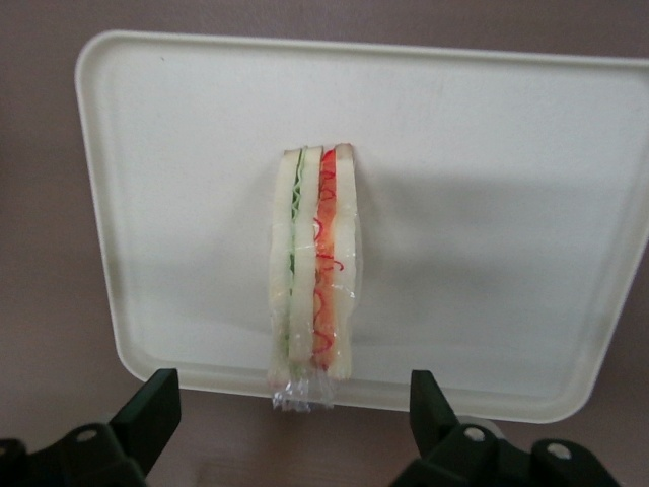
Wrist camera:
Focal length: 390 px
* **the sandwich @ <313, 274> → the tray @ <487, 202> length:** 5.3 inches
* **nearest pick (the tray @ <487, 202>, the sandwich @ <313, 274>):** the sandwich
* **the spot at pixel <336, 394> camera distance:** 12.9 inches
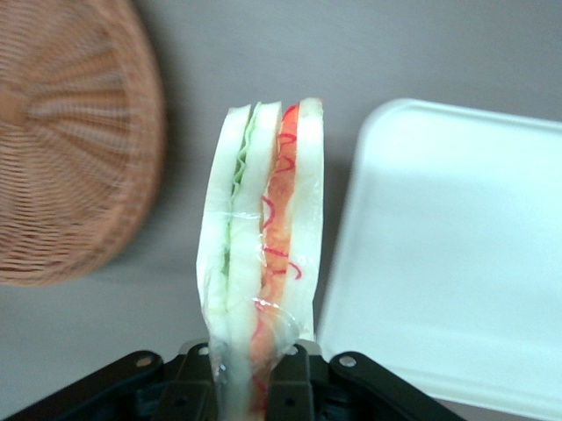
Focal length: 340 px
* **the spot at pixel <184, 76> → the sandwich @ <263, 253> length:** 8.1 inches
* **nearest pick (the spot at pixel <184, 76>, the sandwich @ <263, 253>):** the sandwich @ <263, 253>
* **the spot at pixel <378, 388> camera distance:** 3.8 inches
